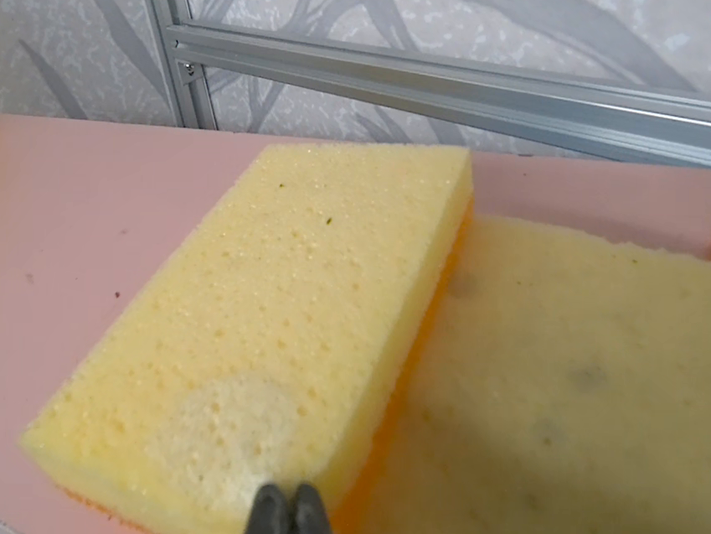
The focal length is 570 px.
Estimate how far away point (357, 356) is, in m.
0.113
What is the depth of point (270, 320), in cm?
12.6
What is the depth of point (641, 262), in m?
0.144
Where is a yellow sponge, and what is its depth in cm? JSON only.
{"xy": [230, 389], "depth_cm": 11.4}
